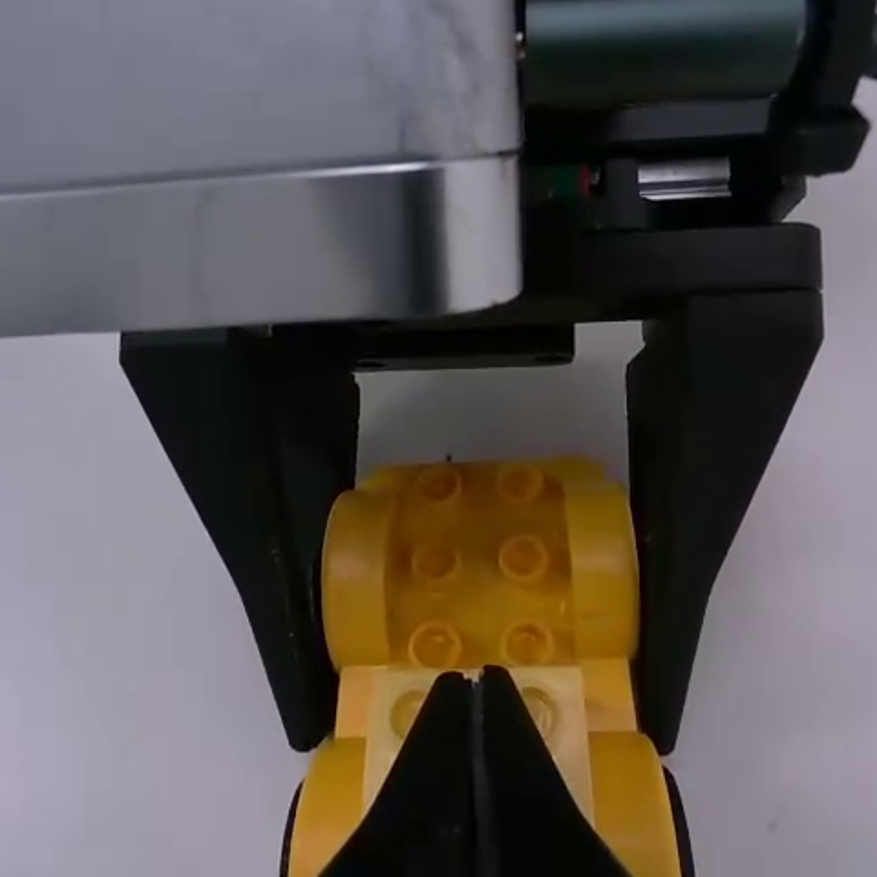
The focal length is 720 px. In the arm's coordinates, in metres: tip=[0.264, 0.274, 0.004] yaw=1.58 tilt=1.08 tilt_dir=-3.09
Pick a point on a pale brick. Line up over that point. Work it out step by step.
Pale brick: at (563, 718)
Spot straight below the gripper: (491, 777)
Gap right in the image ≈ 0.012 m
Gap up in the image ≈ 0.000 m
Image right, in the arm's axes = (cos(yaw), sin(yaw)) = (cos(1.58), sin(1.58)) = (-0.009, 1.000)
Image up, in the arm's axes = (-sin(yaw), cos(yaw)) = (-1.000, -0.009)
Move = gap right * image right + gap up * image up = 0.012 * (-0.009, 1.000) + 0.000 * (-1.000, -0.009) = (0.000, 0.012) m
Target = tip + move = (0.264, 0.274) + (0.000, 0.012) = (0.264, 0.286) m
Length of the move = sqrt(0.000^2 + 0.012^2) = 0.012 m
Already lined up (within 0.02 m)? 0.012 < 0.02, so yes
